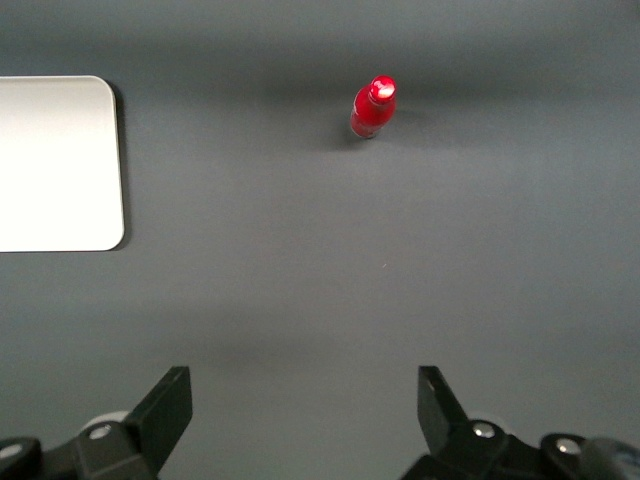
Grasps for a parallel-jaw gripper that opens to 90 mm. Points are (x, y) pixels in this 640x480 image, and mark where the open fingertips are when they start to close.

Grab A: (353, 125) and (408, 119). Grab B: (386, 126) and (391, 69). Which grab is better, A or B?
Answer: B

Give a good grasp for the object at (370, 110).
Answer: [[372, 63], [383, 130]]

